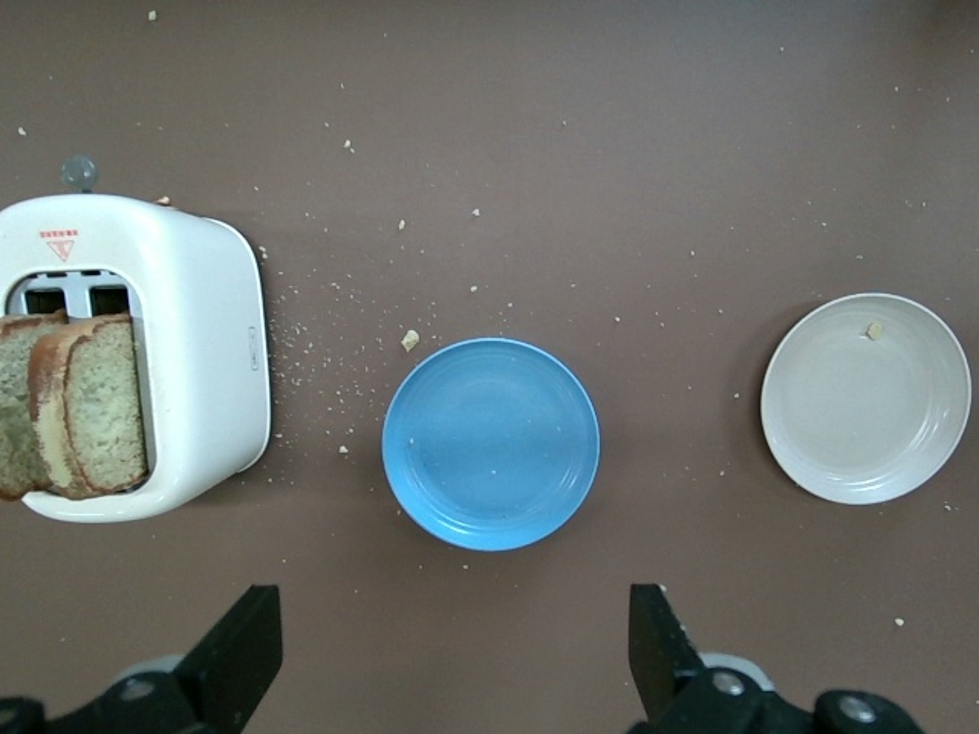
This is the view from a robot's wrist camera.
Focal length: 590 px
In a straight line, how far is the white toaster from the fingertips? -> 0.362 m
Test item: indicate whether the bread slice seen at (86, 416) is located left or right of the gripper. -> left
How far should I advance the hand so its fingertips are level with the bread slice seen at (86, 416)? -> 0.180 m
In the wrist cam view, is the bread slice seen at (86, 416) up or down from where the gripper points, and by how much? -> 0.021 m up
